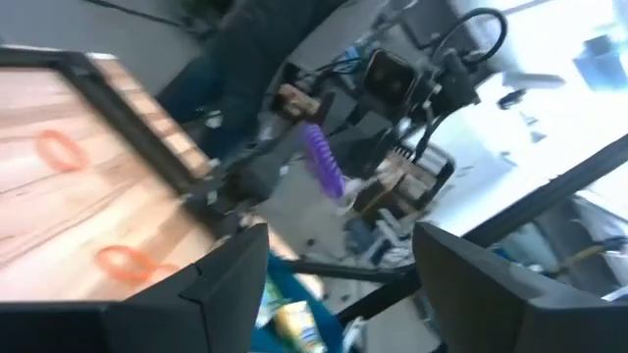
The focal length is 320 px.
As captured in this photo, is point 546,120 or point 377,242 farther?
point 546,120

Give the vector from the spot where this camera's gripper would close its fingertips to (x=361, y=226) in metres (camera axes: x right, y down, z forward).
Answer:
(0.400, 0.400, 2.760)

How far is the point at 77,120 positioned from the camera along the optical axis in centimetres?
51.4

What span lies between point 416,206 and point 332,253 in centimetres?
311.0

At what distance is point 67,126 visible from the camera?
488mm

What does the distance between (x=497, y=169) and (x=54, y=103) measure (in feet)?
15.30

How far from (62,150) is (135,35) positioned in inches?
118.39

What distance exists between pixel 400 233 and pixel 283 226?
1.05 metres

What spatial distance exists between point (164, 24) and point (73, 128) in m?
3.80

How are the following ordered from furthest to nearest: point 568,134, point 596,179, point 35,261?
1. point 568,134
2. point 596,179
3. point 35,261

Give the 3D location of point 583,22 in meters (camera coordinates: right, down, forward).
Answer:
(2.314, -1.364, 2.724)

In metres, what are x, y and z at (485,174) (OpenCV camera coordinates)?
(2.279, -0.074, 4.259)

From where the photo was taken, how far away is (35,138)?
0.43 m

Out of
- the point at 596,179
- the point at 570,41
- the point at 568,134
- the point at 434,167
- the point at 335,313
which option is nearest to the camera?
the point at 434,167

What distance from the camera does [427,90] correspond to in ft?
0.99

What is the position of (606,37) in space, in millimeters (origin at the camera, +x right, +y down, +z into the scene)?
(2017, -984, 2185)

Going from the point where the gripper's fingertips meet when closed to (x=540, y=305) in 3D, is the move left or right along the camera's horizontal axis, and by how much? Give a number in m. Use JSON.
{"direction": "right", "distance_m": 0.030}

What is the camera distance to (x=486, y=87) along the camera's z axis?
14.167ft

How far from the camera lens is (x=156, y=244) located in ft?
1.60

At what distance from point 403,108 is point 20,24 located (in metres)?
2.45

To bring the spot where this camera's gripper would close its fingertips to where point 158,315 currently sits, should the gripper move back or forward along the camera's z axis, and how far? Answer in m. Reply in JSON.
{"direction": "back", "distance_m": 0.066}

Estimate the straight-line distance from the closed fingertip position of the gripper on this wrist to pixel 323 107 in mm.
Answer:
196

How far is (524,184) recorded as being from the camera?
405.7 centimetres

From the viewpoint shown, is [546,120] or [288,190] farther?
[546,120]

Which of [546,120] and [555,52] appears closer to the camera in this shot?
[555,52]

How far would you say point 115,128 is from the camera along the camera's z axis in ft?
1.89

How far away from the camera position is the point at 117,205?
475 millimetres
